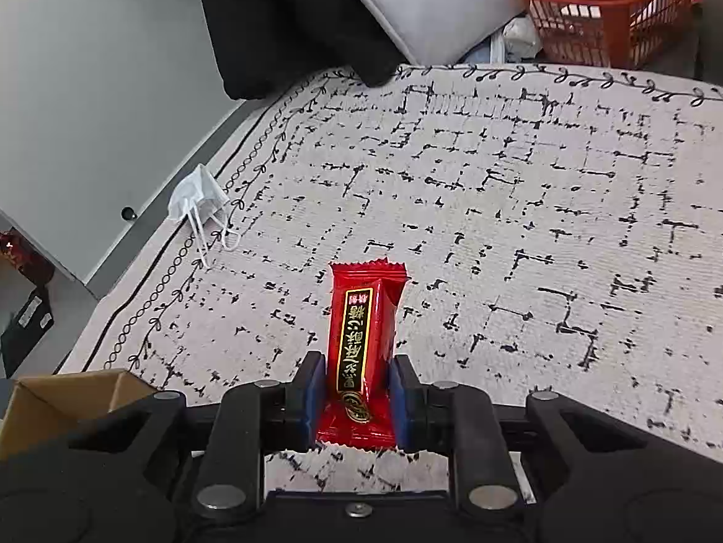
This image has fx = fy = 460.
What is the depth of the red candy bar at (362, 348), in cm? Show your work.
True span ~ 6.0 cm
Endpoints: (355, 447), (369, 262)
Span in the image = sqrt((369 - 355)**2 + (447 - 262)**2) = 186 px
Depth = focal length * true span / span in the image = 460 * 6.0 / 186 = 14.8 cm
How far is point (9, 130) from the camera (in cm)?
96.8
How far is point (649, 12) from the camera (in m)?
0.297
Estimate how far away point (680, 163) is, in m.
0.247
